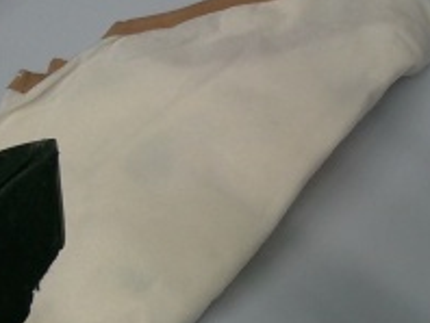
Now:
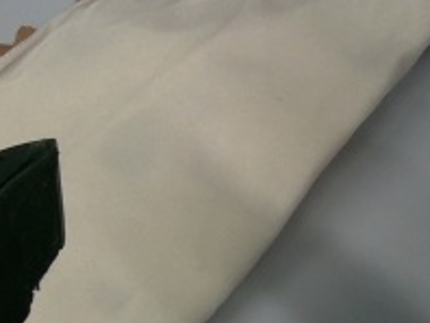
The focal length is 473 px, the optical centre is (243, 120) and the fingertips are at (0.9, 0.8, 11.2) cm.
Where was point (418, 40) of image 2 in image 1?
[384, 78]
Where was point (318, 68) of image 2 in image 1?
[305, 99]
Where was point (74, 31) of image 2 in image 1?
[101, 64]
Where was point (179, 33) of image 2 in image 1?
[191, 68]
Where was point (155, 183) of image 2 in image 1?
[172, 189]
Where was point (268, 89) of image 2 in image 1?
[265, 115]
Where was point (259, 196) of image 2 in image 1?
[259, 199]
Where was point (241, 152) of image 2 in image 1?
[244, 164]
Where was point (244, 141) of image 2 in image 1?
[246, 156]
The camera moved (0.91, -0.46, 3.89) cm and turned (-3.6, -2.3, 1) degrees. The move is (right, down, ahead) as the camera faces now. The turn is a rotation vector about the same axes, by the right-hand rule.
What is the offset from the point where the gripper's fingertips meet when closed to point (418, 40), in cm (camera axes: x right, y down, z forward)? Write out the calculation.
In image 1: (384, 78)
Lens distortion: small
Corrected for the turn = (384, 78) rotated by (3.6, 2.3, -1) degrees = (405, 44)
Shift in x = 405 - 418 = -13 px
Pixels from centre = 405 - 243 = 162 px
Depth = (focal length * move right - pixels from centre * move ahead) / shift = (473 * 0.91 - 162 * 3.89) / (-13) = (430.43 - 630.18) / (-13) = -199.75 / (-13) = 15.4 cm
Right of the camera = (x - centre x) * depth / focal length = (418 - 243) * 15.4 / 473 = 5.7 cm
Down from the camera = (y - centre y) * depth / focal length = (40 - 120) * 15.4 / 473 = -2.6 cm
Offset = (right, down, depth) - fingertips = (5.7, -2.6, 15.4) - (0.9, 0.8, 11.2) = (4.8, -3.4, 4.2) cm
Between the fingers? no
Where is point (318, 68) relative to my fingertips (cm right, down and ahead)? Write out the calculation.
In image 1: (305, 99)
Lens distortion: small
Corrected for the turn = (305, 99) rotated by (3.6, 2.3, -1) degrees = (324, 68)
Shift in x = 324 - 318 = 6 px, too small to triangulate
Estimated depth ≈ 15.8 cm
Right of the camera = (x - centre x) * depth / focal length = (318 - 243) * 15.8 / 473 = 2.5 cm
Down from the camera = (y - centre y) * depth / focal length = (68 - 120) * 15.8 / 473 = -1.7 cm
Offset = (right, down, depth) - fingertips = (2.5, -1.7, 15.8) - (0.9, 0.8, 11.2) = (1.6, -2.5, 4.6) cm
Between the fingers? no
